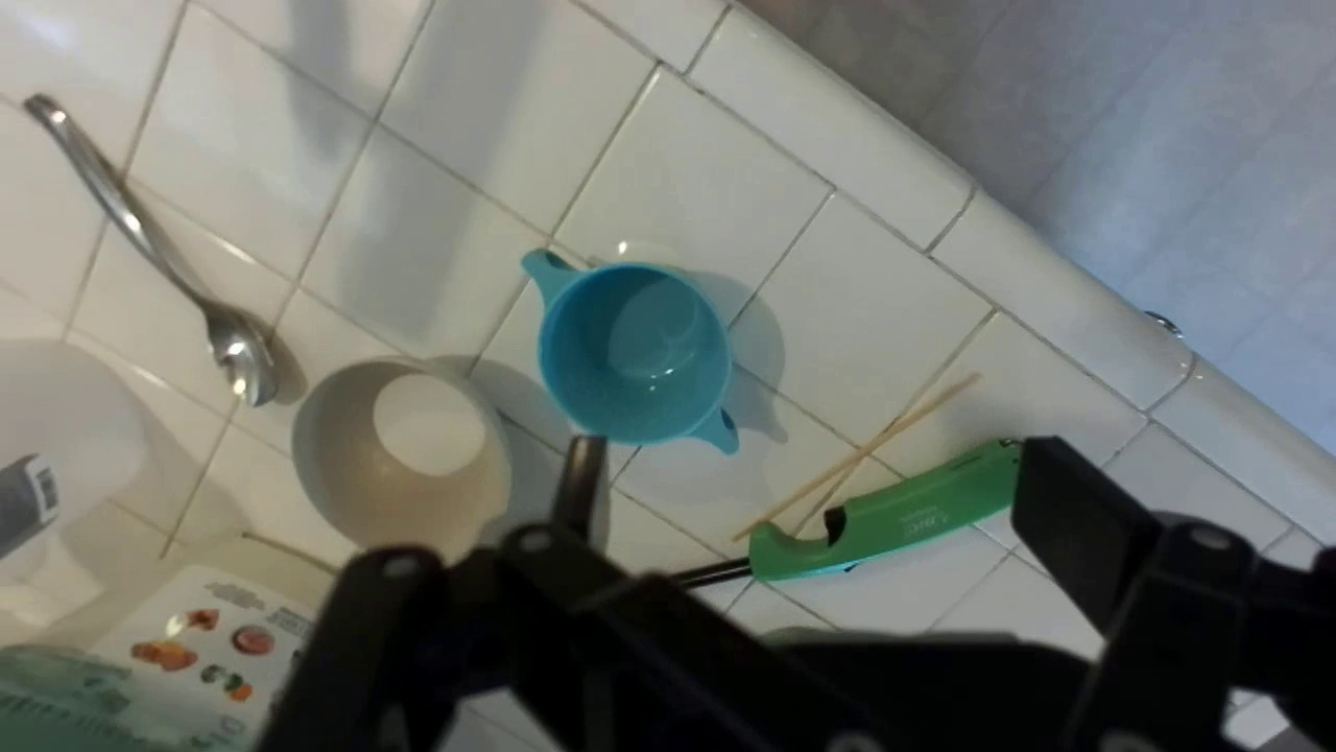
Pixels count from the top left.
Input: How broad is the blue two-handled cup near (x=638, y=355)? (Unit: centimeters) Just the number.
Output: 9.9
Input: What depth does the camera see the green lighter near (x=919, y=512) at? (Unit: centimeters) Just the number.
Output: 44.3
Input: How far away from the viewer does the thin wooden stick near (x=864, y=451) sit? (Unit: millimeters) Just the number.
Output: 456
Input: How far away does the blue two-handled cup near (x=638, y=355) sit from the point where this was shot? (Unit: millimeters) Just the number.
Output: 442
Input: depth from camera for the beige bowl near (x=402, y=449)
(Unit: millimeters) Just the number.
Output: 482
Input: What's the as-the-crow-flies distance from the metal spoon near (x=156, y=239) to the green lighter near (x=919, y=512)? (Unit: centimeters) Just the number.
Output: 47.3
